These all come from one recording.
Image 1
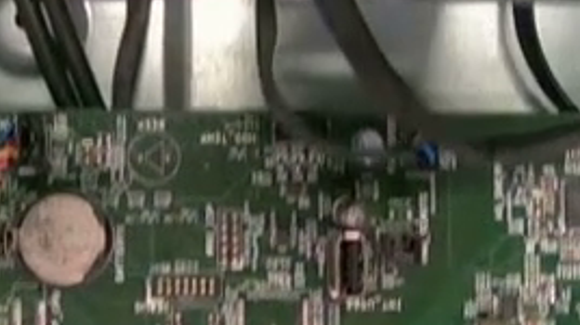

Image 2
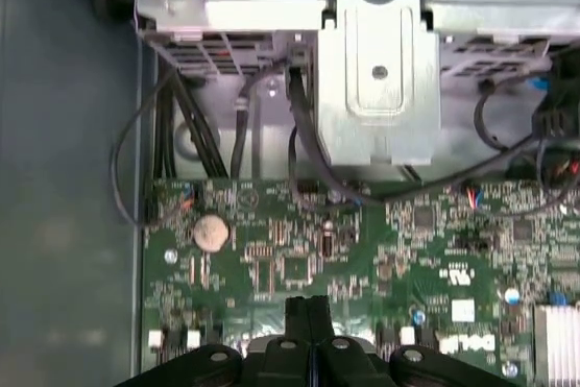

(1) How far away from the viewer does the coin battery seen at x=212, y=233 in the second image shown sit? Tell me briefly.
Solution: 9.2 inches or so.
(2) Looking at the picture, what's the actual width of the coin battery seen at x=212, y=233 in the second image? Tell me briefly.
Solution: Looks like 0.8 inches.
